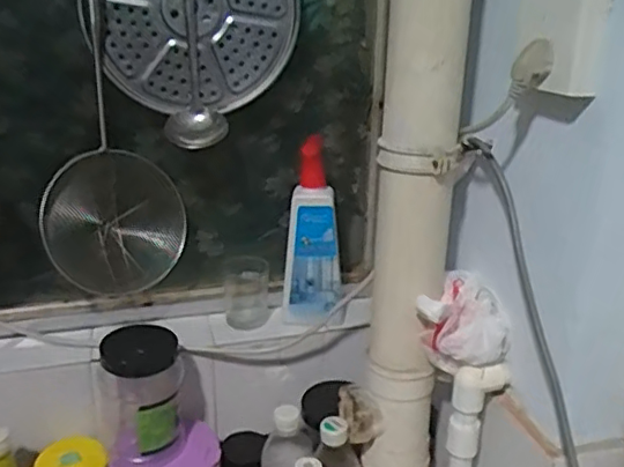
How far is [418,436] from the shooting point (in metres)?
0.776

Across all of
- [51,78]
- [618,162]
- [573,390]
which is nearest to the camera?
[618,162]

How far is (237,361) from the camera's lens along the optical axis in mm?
854

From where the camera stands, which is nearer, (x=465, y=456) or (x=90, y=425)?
(x=465, y=456)

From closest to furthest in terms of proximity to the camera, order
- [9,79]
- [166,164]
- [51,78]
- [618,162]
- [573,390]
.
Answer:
1. [618,162]
2. [573,390]
3. [9,79]
4. [51,78]
5. [166,164]

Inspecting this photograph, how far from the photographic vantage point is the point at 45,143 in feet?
2.633

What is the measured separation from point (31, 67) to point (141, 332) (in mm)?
310

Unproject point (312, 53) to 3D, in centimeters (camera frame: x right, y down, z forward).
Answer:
(0.1, -22.4, 82.8)

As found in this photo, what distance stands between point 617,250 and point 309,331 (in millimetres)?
400

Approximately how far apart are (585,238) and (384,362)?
10.44 inches

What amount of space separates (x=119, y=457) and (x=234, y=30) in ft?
1.716

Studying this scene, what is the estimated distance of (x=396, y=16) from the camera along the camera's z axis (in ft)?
2.010

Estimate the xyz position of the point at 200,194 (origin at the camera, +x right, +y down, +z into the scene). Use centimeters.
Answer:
(-14.3, -5.0, 85.2)

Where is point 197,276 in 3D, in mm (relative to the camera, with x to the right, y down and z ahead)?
(-154, 58, 893)

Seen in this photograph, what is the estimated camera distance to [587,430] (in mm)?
634

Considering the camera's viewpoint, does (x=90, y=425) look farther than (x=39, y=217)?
Yes

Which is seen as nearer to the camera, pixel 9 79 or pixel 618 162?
pixel 618 162

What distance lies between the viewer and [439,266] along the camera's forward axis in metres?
0.707

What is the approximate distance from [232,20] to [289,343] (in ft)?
1.329

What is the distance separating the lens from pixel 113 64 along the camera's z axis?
760 millimetres

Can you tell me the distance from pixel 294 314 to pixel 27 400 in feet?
1.115

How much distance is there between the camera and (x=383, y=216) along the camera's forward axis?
0.695m

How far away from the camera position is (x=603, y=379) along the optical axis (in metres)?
0.628
